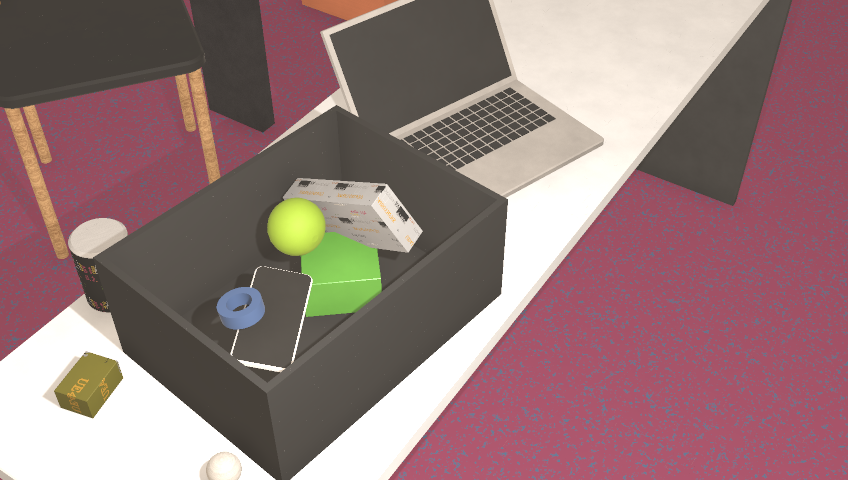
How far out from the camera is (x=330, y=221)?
1.341 m

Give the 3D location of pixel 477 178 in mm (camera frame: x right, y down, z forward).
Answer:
(81, -93, 1522)

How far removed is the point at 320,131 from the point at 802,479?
1.190 m

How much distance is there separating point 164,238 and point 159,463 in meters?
0.270

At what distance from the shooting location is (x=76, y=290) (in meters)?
2.294

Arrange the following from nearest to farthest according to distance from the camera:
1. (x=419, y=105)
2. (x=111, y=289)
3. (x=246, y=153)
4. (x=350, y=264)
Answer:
(x=111, y=289)
(x=350, y=264)
(x=419, y=105)
(x=246, y=153)

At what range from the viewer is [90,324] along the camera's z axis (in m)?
1.326

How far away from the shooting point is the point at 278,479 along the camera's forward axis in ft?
3.759

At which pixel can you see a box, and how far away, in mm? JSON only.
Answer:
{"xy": [360, 212], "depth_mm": 1269}

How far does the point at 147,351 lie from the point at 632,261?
1.404 metres

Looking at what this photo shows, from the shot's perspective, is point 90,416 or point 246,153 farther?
point 246,153

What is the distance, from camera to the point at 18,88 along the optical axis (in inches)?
81.71

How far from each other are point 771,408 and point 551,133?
845 mm

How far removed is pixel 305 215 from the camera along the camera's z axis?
1.281m

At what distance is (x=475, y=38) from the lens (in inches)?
65.33

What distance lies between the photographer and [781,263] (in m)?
2.351

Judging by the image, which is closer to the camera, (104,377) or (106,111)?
(104,377)

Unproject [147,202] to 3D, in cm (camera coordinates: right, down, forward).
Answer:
(-68.9, -9.3, 251.3)
